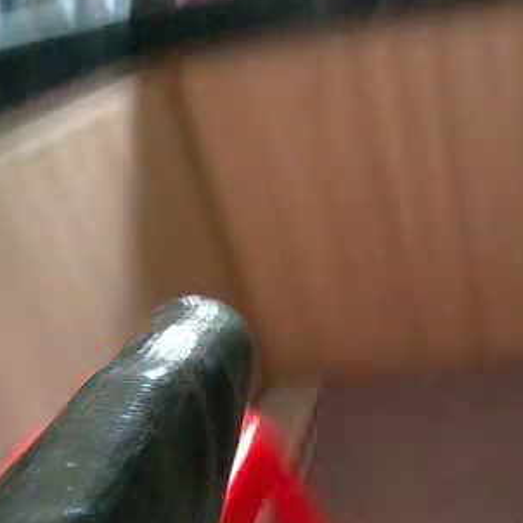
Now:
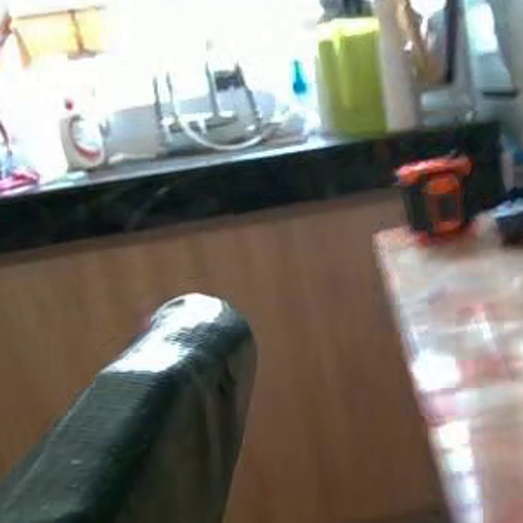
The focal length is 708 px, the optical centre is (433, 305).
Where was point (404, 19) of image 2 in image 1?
out of view
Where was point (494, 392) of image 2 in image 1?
out of view
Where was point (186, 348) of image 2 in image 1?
on the gripper
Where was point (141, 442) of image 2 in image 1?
on the gripper
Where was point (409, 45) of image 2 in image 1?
out of view
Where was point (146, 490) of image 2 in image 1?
on the gripper
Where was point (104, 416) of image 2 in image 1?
on the gripper
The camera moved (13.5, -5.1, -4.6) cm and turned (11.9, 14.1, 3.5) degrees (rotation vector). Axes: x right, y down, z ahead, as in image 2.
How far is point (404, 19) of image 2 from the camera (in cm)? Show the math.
Match in image 1: out of view, so can't triangulate
Depth ≈ 122.8 cm
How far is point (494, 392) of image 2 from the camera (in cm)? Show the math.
Match in image 1: out of view, so can't triangulate
Depth ≈ 40.6 cm
